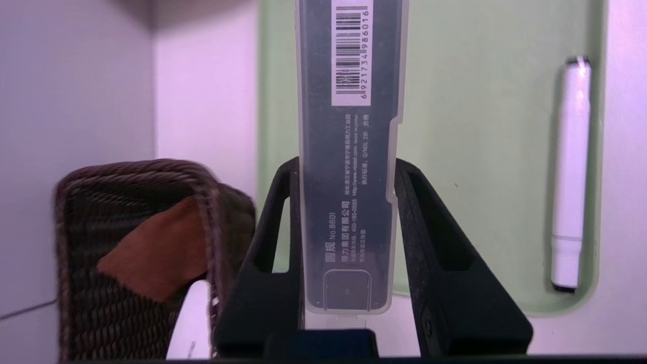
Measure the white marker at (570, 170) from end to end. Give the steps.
Actual span ≈ 15.7 cm
Opposite edges: (564, 291), (577, 56)
Apparent span = √((577 − 564)² + (291 − 56)²) = 235 px
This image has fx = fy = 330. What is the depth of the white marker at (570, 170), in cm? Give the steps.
Distance from the camera = focal length × actual span ÷ apparent span = 330 × 15.7 ÷ 235 = 22.0 cm
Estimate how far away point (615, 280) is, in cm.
20.9
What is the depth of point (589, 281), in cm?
21.4
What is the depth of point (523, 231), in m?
0.230
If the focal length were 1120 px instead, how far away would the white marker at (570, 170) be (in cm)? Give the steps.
Distance from the camera = focal length × actual span ÷ apparent span = 1120 × 15.7 ÷ 235 = 74.8 cm
